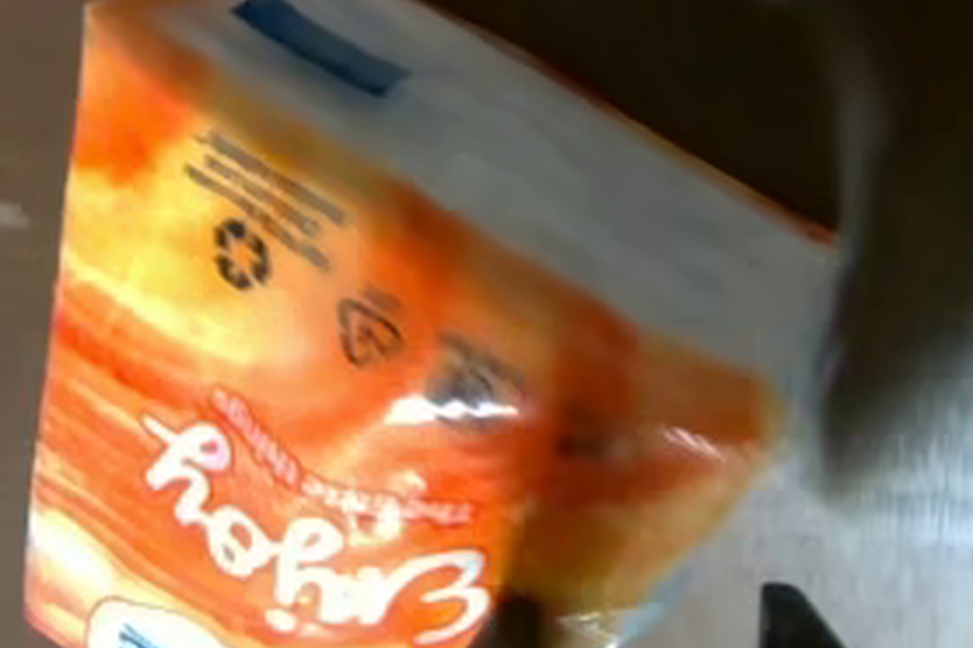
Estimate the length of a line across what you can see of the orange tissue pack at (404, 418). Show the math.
Actual size: about 5.2 cm
Edges: (63, 221), (672, 573)
Size in pixels = sqrt((672 - 63)^2 + (573 - 221)^2) = 703 px
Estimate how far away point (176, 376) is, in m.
0.083
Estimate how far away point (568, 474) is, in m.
0.080
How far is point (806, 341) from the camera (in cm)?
9.4
